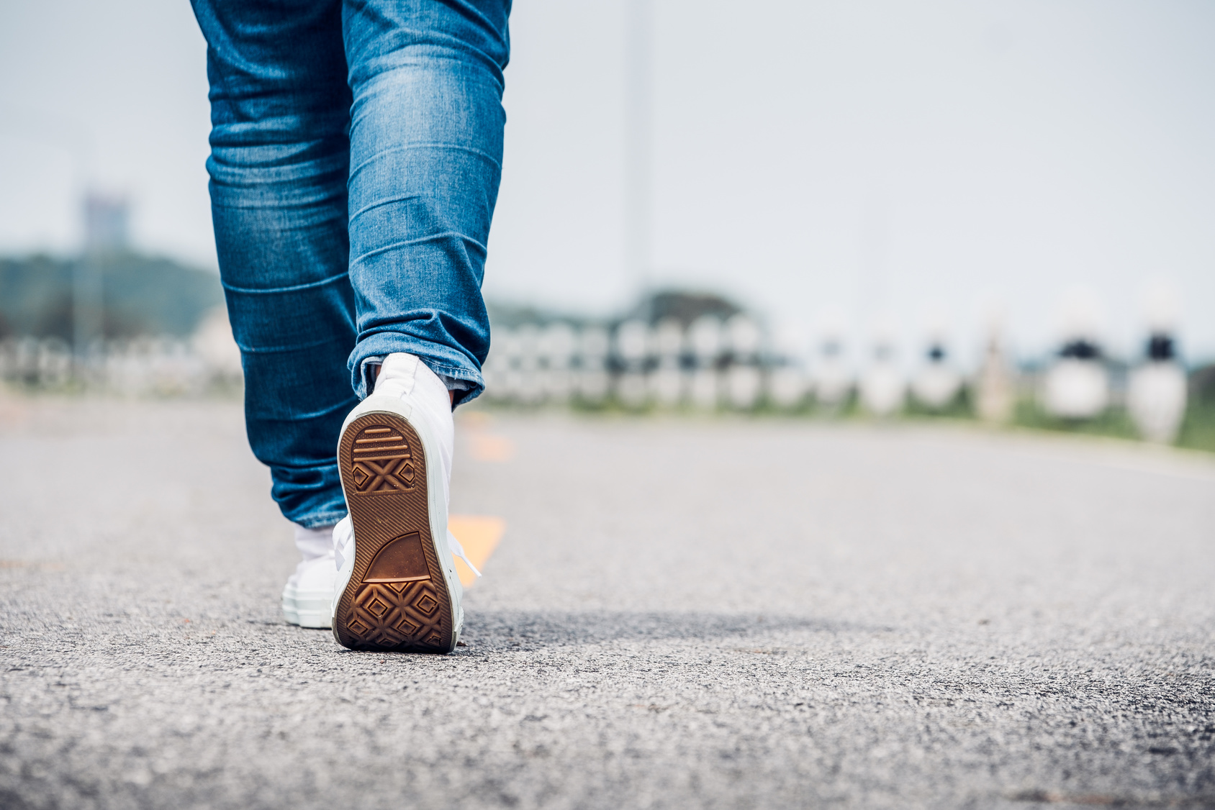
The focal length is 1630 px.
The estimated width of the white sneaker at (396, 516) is 0.3 ft.
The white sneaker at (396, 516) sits 4.3 ft from the camera.
